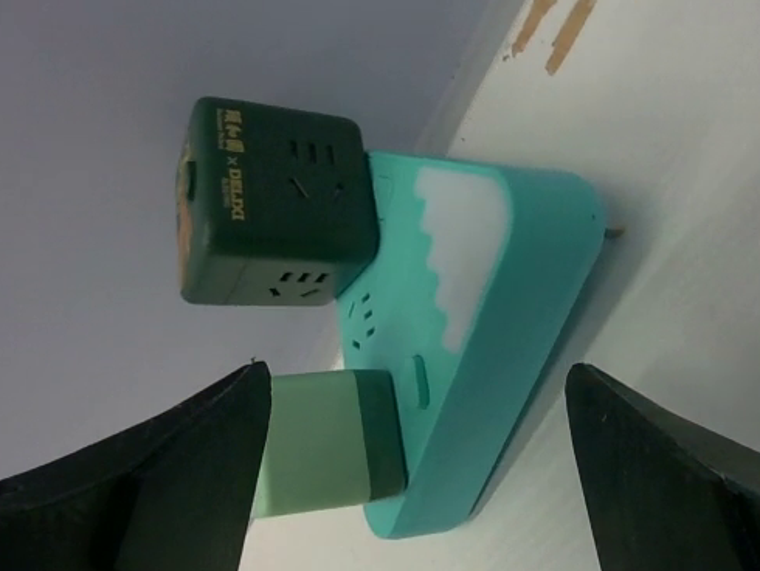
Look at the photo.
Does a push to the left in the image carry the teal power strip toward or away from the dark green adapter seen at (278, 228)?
Toward
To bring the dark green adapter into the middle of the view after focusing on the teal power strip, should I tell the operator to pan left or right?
Left
